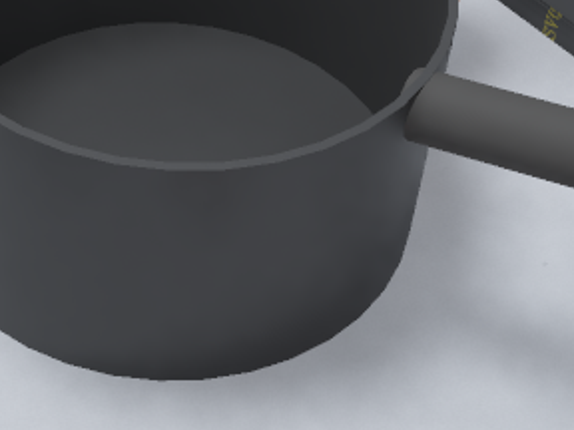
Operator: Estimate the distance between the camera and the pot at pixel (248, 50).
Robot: It's 0.712 meters away.
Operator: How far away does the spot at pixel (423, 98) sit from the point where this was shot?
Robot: The depth is 0.571 meters.
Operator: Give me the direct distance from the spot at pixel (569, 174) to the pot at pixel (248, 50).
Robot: roughly 0.189 meters
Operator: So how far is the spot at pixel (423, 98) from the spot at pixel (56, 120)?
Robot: approx 0.160 meters
